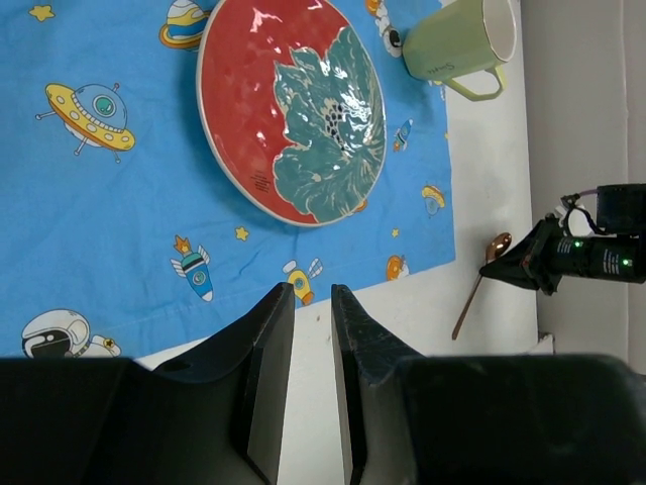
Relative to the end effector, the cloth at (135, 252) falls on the left.
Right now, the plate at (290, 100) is 26cm from the gripper tips.
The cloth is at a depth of 28cm.
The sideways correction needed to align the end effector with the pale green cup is 16cm to the right.
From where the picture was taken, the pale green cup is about 42cm away.
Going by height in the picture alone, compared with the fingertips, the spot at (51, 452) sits lower.
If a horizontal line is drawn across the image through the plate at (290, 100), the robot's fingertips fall below it.
